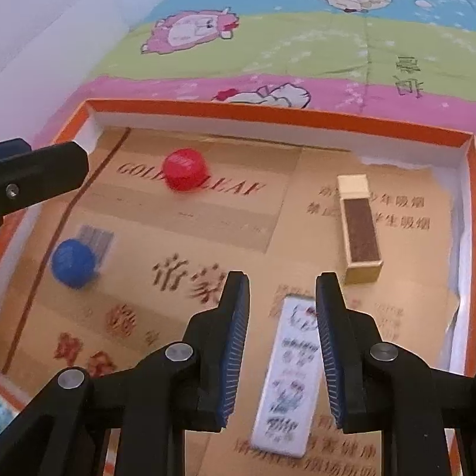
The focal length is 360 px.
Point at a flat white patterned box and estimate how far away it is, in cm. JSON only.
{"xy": [286, 374], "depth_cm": 15.1}
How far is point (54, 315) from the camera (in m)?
0.189
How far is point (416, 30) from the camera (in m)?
0.338
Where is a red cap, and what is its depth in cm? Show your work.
Pixel: (184, 169)
Endpoints: (163, 181), (205, 160)
Apparent size = sqrt((205 - 163)^2 + (181 - 160)^2) = 47 px
True size ≈ 3.2 cm
Distance from the camera = focal length * true size / apparent size = 360 * 3.2 / 47 = 24.5 cm
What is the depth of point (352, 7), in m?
0.377
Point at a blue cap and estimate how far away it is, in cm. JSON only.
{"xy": [74, 263], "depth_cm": 19.3}
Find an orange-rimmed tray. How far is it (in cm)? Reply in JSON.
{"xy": [280, 116], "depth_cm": 23.5}
